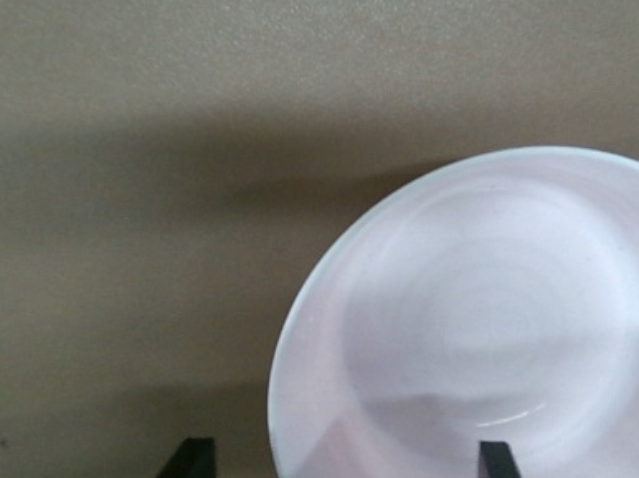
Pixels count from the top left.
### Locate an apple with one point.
No apple visible.

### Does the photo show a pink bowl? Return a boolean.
True

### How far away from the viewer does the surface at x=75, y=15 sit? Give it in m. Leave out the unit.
0.161

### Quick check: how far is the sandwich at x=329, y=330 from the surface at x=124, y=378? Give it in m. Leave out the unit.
Sandwich not visible.

